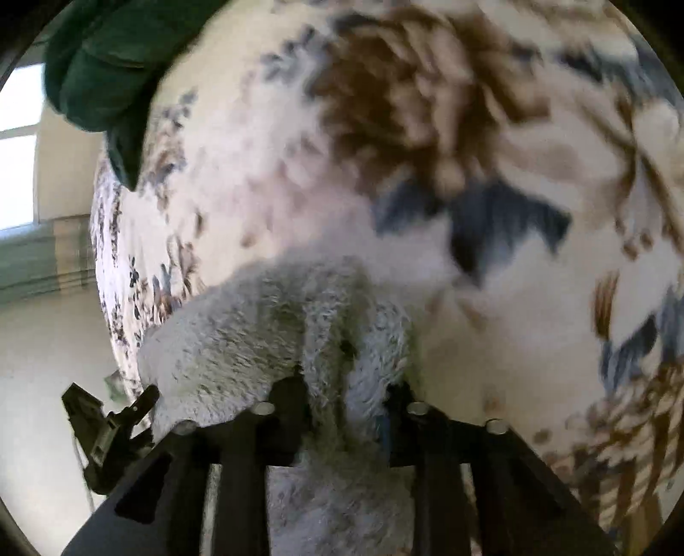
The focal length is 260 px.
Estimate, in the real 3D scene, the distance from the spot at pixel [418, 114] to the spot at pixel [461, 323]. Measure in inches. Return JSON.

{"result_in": 4.5}

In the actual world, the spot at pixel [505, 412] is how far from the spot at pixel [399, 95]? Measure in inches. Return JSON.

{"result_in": 7.4}

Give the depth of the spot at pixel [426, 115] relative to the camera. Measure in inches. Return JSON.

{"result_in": 4.5}

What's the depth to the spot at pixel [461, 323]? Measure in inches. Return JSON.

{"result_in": 4.7}

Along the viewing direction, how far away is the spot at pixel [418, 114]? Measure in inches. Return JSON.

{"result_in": 4.6}

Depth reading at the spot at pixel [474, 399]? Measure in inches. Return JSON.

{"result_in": 4.7}

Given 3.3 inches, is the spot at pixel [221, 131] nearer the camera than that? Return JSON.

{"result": false}

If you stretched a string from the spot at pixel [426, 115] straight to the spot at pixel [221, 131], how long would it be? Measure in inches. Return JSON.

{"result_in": 7.8}

